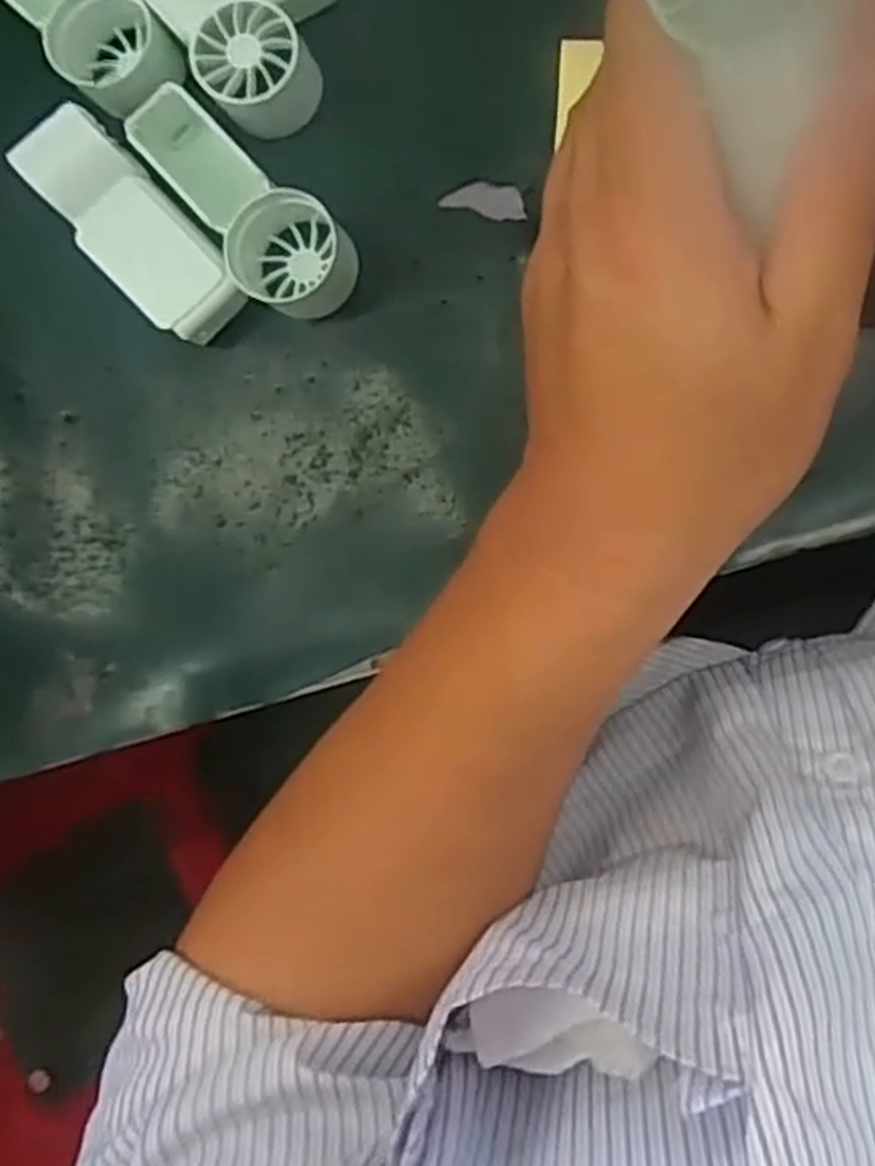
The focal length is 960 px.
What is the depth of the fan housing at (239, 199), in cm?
35.3
